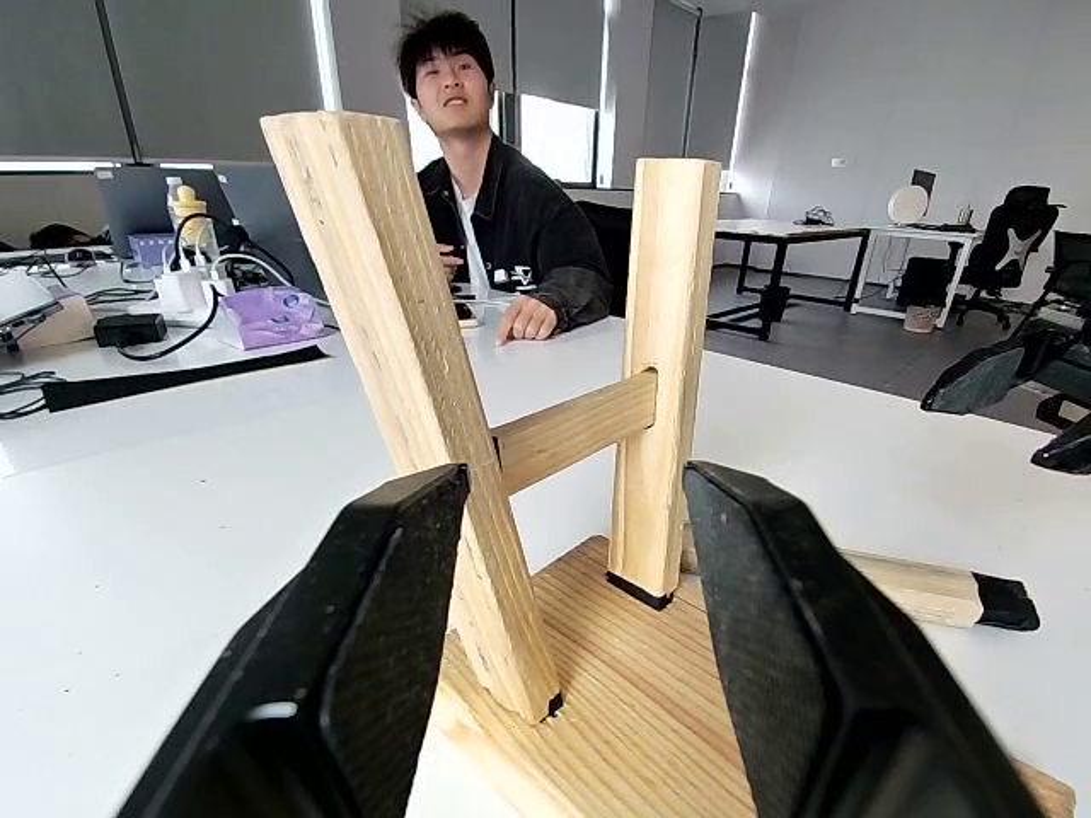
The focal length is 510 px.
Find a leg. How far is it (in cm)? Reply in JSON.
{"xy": [675, 188], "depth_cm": 19.7}
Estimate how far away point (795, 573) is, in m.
0.06
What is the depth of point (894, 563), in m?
0.29
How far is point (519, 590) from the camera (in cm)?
18.0
